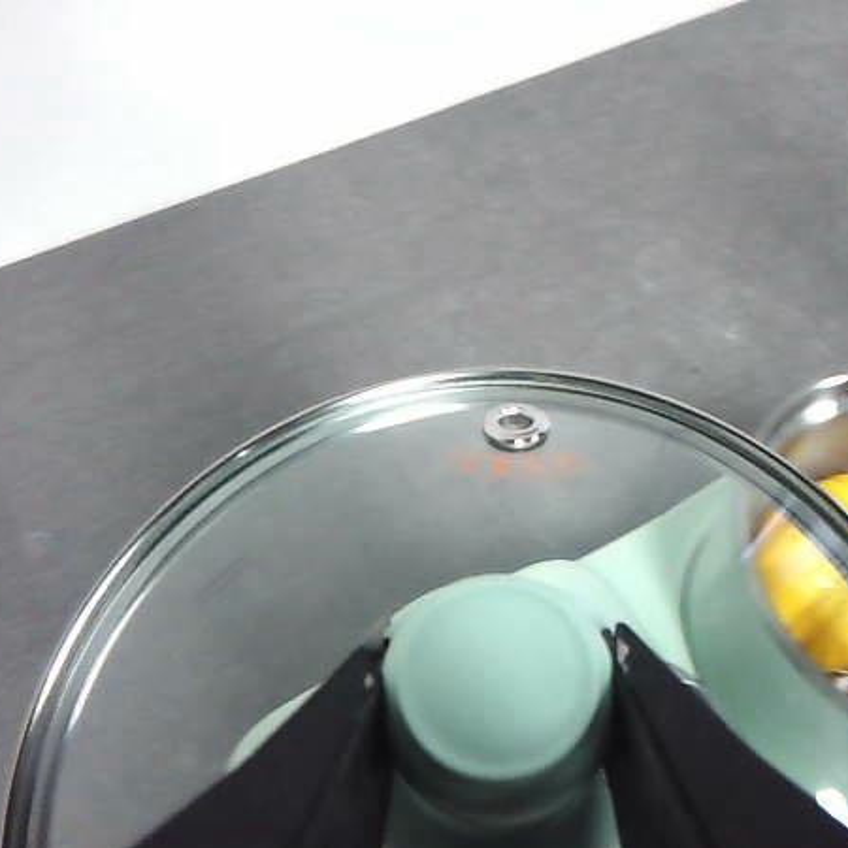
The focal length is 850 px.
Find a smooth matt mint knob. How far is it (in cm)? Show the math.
Position in the image: (494, 668)
Endpoints: (496, 575), (496, 826)
Apparent size = 826 − 575 = 251 px
Actual size ≈ 2.9 cm
Distance = focal length × actual size ÷ apparent size = 850 × 2.9 ÷ 251 = 9.8 cm
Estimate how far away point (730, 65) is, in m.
0.690
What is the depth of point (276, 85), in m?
0.549
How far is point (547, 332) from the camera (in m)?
0.530
